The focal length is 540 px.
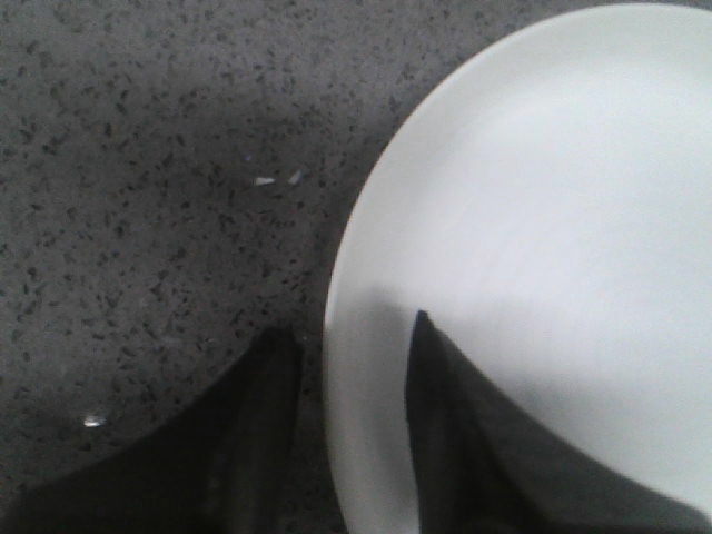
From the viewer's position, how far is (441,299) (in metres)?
0.145

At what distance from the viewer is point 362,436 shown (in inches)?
5.18

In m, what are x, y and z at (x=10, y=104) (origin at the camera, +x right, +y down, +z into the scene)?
(-0.086, -0.034, 0.136)

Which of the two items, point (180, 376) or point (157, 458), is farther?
point (180, 376)

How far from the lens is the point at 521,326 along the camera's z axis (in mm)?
149

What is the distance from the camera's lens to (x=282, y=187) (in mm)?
144

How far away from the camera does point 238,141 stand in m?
0.144

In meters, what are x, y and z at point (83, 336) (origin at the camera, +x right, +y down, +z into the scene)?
(-0.065, 0.022, 0.131)

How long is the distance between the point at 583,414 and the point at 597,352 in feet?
0.057

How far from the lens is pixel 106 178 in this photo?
5.40 inches

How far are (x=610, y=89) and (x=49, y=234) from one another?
0.159 metres

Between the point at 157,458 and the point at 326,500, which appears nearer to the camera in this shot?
the point at 157,458

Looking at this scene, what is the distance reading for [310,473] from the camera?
134 mm

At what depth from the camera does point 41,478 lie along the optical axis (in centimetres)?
12.5

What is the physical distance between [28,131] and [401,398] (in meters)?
0.114

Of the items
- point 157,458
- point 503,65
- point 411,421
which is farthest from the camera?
point 503,65

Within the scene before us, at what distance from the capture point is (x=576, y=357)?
0.150 meters

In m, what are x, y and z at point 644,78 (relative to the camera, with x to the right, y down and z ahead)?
(0.087, -0.050, 0.166)

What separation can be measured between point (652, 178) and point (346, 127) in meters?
0.092

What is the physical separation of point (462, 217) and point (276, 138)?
5.5 cm

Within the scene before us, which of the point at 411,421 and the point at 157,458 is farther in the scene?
the point at 411,421

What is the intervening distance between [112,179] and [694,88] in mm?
171

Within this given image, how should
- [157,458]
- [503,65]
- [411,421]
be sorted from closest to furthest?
[157,458], [411,421], [503,65]
